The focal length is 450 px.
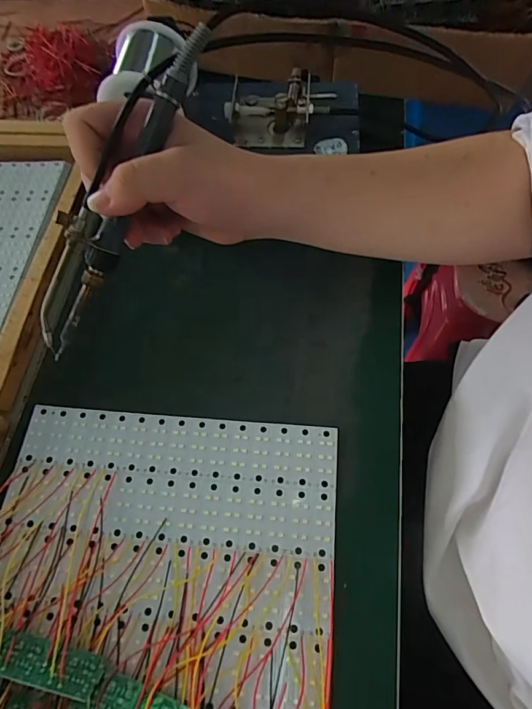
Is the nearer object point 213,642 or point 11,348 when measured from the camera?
point 213,642

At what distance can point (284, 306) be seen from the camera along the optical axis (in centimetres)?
40.2

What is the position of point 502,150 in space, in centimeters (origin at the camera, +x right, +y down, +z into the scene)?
(17.8, -15.4, 34.0)

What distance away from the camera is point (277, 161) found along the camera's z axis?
302 mm

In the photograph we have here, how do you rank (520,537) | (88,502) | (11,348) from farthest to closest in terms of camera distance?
(11,348) > (88,502) > (520,537)

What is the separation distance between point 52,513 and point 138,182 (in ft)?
0.781

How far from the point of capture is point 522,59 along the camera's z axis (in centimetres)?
45.0

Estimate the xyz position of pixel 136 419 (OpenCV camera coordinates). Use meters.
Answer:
(-0.102, 0.051, 0.356)

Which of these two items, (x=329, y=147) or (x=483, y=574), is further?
(x=329, y=147)

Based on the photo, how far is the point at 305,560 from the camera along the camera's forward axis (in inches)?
12.14

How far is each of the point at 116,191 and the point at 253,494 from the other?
22.0 centimetres

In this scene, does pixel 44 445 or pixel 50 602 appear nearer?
pixel 50 602

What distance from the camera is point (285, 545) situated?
0.313m

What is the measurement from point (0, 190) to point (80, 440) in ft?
0.894

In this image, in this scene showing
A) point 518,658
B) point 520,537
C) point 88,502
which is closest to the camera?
point 518,658

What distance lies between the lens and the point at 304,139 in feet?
1.260

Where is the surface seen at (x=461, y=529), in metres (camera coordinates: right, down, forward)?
(0.141, 0.126, 0.327)

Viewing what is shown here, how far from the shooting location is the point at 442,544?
331mm

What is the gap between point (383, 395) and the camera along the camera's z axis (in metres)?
0.355

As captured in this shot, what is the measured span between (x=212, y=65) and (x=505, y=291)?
493 mm

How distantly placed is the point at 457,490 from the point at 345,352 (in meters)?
0.135

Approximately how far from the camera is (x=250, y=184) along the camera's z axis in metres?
0.275

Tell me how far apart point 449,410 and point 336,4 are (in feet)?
1.465
